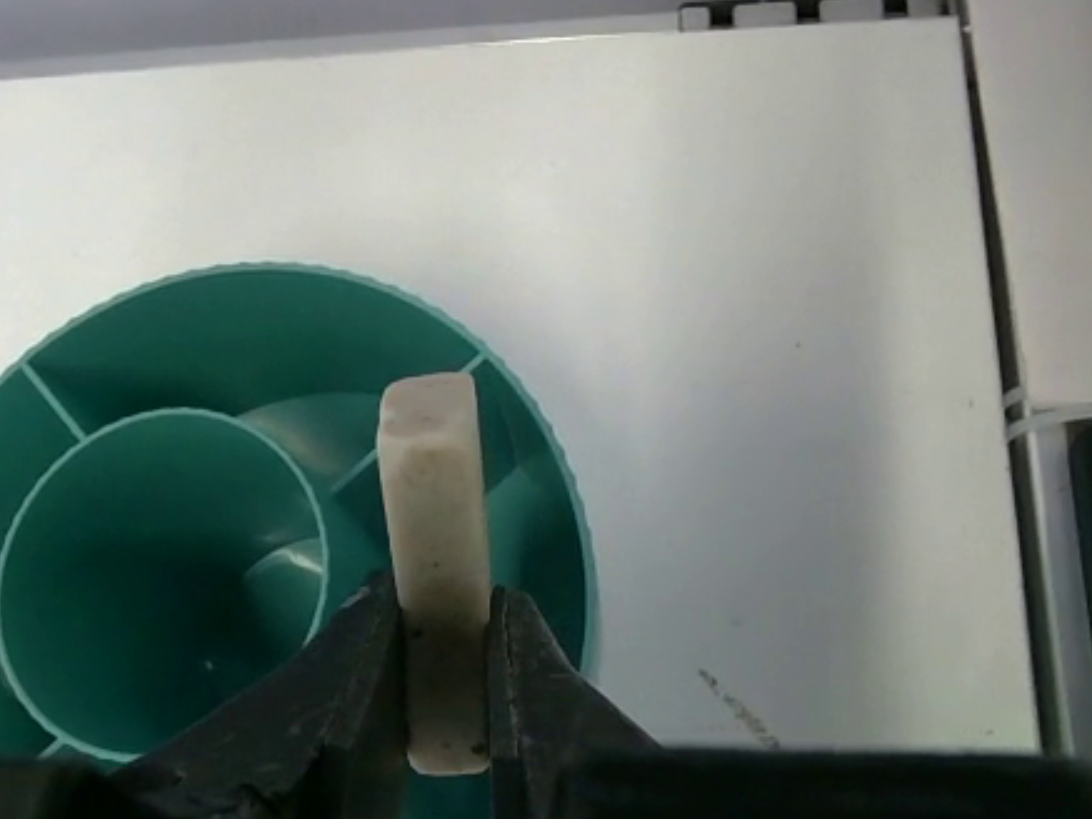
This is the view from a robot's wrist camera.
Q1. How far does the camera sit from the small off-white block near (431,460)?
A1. Roughly 119 millimetres from the viewpoint.

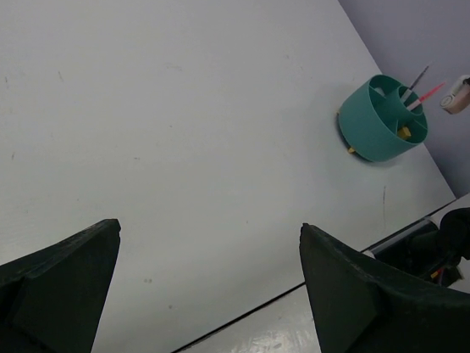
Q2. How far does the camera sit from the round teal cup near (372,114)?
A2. Roughly 561 millimetres from the viewpoint.

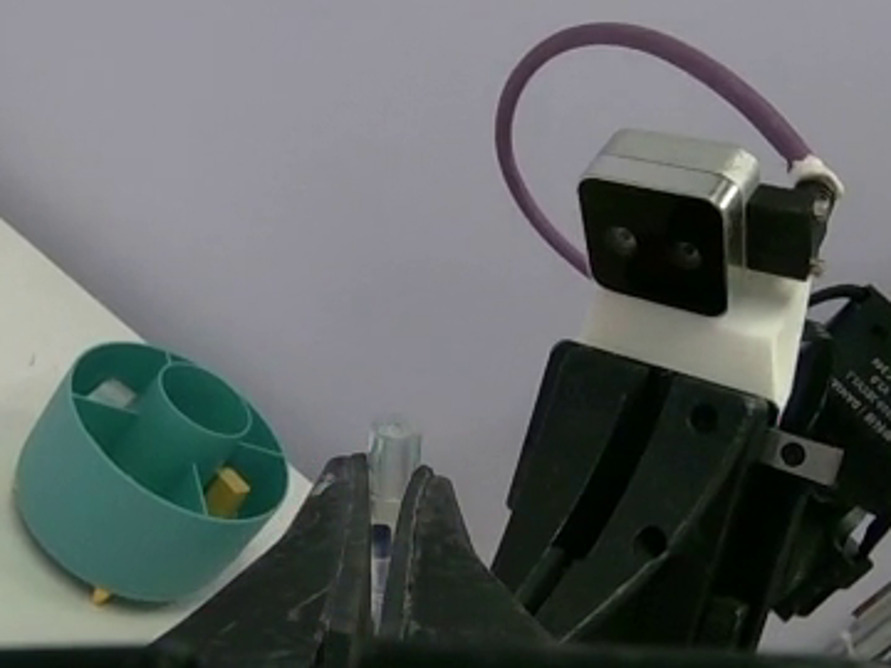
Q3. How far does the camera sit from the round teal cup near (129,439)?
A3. Roughly 553 millimetres from the viewpoint.

